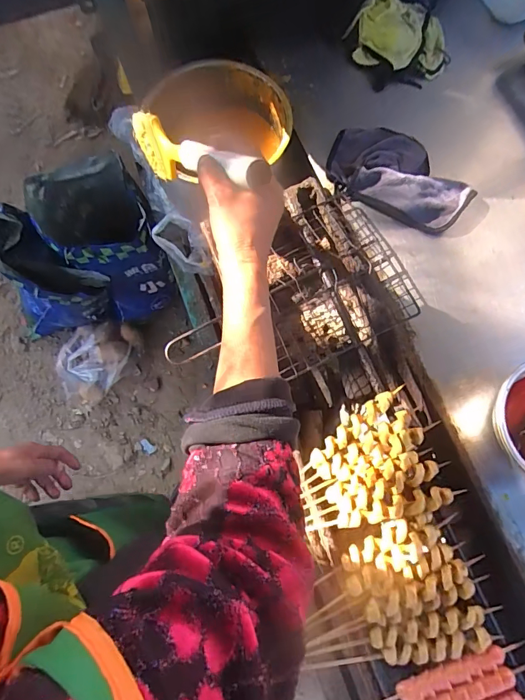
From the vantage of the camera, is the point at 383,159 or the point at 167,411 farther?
the point at 167,411

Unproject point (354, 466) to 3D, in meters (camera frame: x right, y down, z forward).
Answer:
(0.114, 0.143, 0.514)

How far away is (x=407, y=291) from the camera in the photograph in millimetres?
587

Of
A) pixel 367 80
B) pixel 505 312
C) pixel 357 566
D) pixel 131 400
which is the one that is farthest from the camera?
pixel 131 400

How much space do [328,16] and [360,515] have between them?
0.801 metres

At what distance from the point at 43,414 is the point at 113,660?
1.248 metres

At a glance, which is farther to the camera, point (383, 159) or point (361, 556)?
point (383, 159)

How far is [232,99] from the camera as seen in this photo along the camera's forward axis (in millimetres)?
690

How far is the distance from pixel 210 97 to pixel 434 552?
734 mm

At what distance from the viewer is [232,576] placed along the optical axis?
0.228 metres

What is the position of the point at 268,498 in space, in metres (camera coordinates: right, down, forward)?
(0.004, 0.094, 0.264)

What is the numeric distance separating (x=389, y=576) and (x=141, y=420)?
37.53 inches

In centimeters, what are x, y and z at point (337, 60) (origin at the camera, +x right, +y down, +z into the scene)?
(11.8, -46.0, 66.3)

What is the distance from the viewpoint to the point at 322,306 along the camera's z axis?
671mm

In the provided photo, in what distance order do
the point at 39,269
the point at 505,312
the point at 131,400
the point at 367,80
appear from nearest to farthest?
the point at 505,312
the point at 367,80
the point at 39,269
the point at 131,400

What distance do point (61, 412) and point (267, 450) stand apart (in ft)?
3.782

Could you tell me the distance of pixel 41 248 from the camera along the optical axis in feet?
3.023

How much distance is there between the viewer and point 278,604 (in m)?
0.223

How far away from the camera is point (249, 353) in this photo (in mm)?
328

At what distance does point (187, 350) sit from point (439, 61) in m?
0.943

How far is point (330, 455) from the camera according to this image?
0.519 metres

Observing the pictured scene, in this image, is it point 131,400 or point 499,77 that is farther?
point 131,400

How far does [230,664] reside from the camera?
0.192 metres
